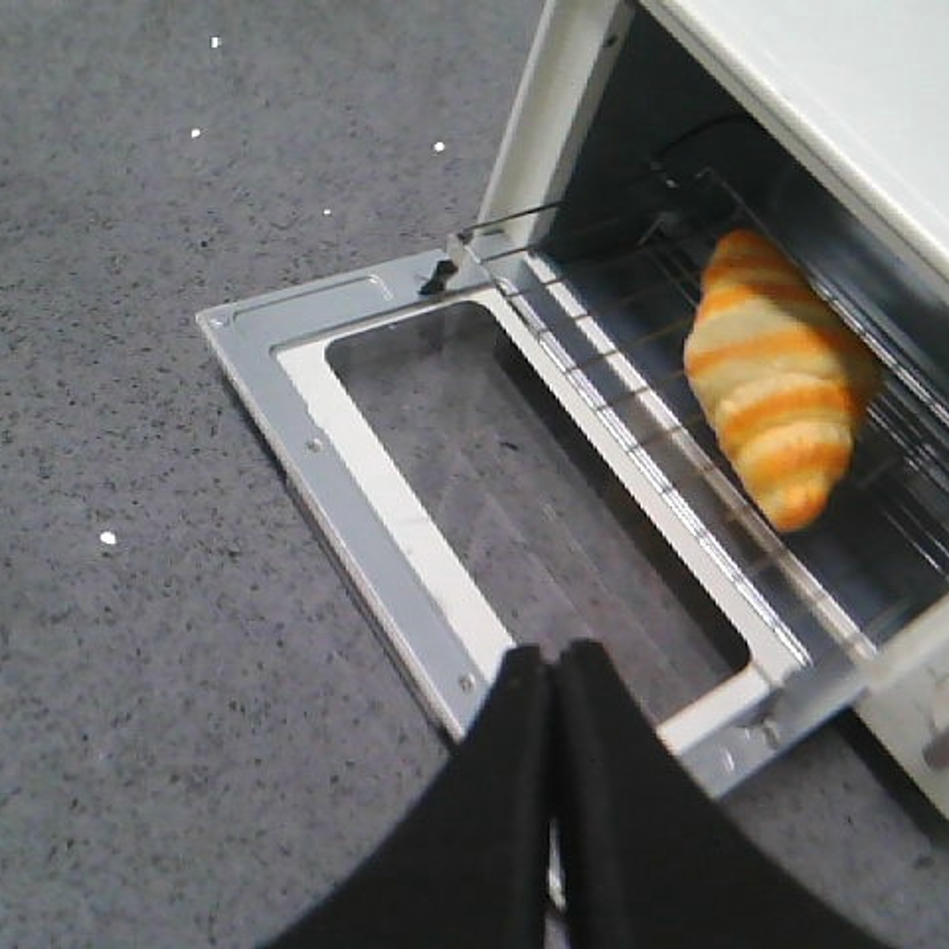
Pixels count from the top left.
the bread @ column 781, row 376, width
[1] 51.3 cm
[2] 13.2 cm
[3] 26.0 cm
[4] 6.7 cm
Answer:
[4]
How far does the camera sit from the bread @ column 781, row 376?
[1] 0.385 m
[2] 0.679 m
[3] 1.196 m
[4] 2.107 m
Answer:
[1]
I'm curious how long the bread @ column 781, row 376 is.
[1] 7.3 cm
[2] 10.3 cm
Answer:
[2]
